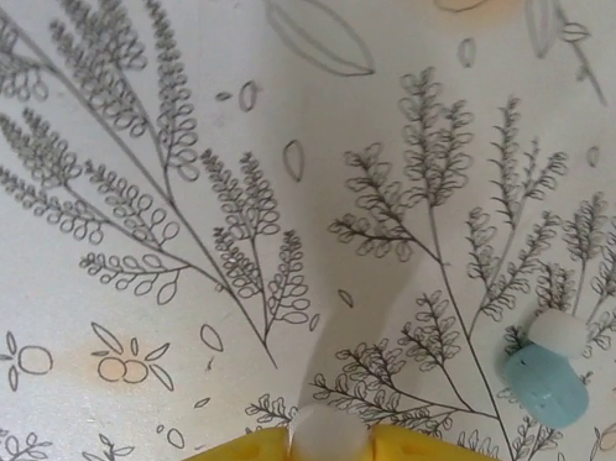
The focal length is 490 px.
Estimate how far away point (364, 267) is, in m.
0.096
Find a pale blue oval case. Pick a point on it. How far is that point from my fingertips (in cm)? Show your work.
Where the fingertips would meet: at (331, 449), depth ≈ 9.3 cm
Pale blue oval case: at (542, 380), depth ≈ 10.4 cm
Ahead = object depth − fingertip depth = 10.4 − 9.3 = 1.1 cm
Right of the fingertips ≈ 4.6 cm
Down from the fingertips ≈ -1.1 cm
Total distance = √(ahead² + right² + down²) = √(1.1² + 4.6² + (-1.1)²) = 4.9 cm
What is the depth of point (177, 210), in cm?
8.3
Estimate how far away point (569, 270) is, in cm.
11.1
